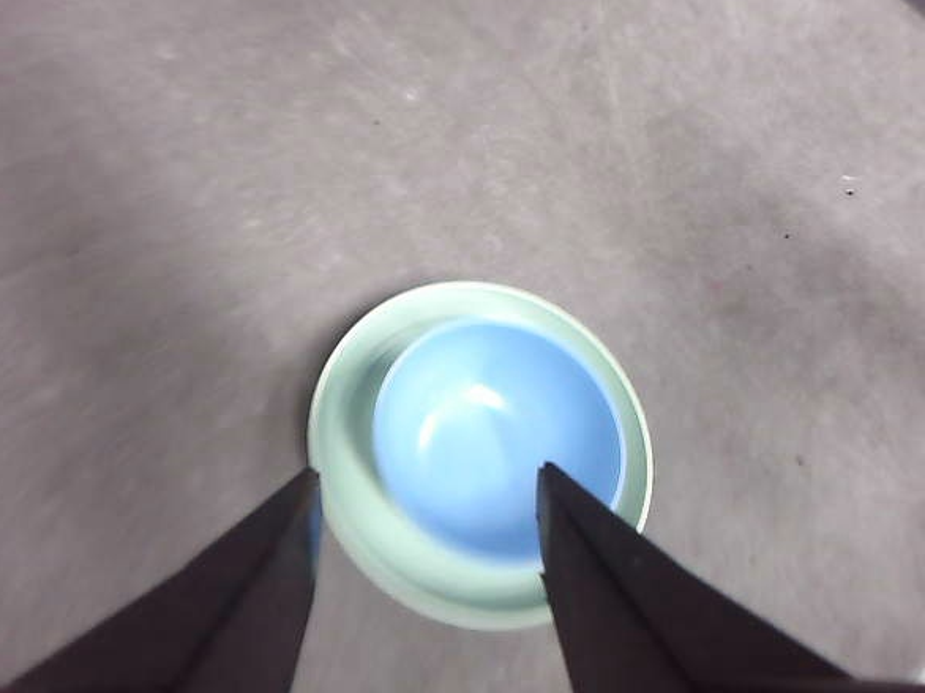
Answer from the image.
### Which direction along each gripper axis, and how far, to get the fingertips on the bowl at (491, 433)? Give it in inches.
right: 1.4 inches, down: 5.8 inches, forward: 10.8 inches

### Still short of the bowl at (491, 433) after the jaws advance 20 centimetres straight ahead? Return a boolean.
true

